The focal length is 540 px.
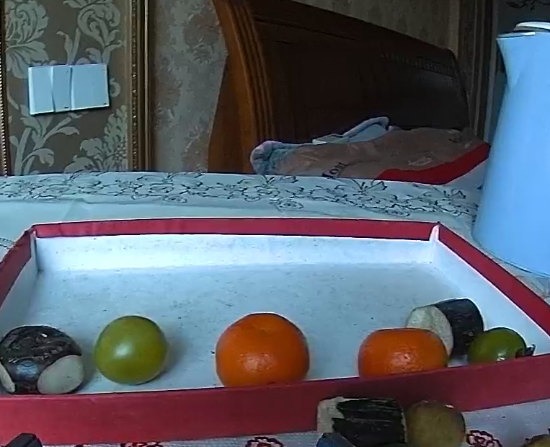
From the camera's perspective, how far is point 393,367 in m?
0.237

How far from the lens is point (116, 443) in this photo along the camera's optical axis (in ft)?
0.677

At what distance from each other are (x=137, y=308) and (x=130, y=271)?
0.052m

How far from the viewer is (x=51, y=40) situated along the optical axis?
90.9 cm

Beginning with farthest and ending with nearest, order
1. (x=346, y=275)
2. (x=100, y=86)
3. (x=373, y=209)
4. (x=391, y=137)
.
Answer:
(x=391, y=137) → (x=100, y=86) → (x=373, y=209) → (x=346, y=275)

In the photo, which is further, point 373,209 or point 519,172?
point 373,209

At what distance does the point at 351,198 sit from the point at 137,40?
671 mm

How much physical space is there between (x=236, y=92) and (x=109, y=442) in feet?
3.820

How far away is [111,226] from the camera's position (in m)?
0.364

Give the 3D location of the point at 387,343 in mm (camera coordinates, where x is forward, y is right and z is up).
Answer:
(245, 54, -54)

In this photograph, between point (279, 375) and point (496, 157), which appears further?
point (496, 157)

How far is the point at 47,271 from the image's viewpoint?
1.153ft

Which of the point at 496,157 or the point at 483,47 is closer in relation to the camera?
the point at 496,157

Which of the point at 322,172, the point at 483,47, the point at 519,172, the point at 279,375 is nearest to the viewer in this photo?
the point at 279,375

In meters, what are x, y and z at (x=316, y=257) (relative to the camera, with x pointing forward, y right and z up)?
(0.407, 0.031, -0.025)

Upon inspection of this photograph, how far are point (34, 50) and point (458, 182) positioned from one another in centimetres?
116.7

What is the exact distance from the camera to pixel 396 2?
2.123 metres

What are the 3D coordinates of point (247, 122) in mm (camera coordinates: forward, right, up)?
(1292, -61, 243)

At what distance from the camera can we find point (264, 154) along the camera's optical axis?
126.5 cm

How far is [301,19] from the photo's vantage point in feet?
4.930

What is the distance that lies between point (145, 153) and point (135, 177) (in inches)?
20.67

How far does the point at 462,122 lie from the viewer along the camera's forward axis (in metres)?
2.686

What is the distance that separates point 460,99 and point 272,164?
70.01 inches
